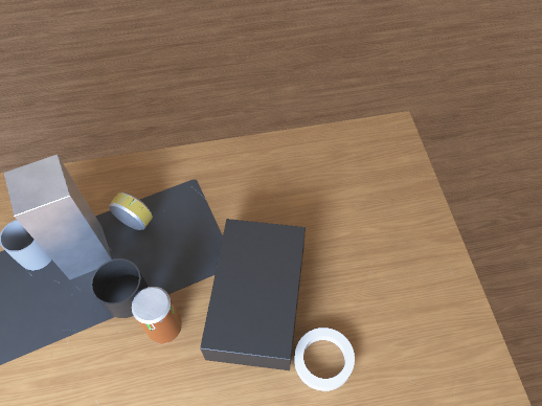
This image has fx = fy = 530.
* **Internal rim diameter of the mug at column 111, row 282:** 8.4 cm
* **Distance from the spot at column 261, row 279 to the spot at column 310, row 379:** 19.3 cm
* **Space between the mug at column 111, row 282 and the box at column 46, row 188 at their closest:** 3.5 cm
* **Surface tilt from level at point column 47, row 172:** 0 deg
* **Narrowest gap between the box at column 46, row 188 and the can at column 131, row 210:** 3.1 cm
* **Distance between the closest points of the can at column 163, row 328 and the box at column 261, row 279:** 5.6 cm
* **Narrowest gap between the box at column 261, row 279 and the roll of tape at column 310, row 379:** 0.6 cm
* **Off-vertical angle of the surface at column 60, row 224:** 0 deg
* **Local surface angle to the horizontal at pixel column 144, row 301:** 0 deg
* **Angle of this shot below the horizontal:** 59 deg
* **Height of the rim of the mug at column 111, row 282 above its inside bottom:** 6.9 cm
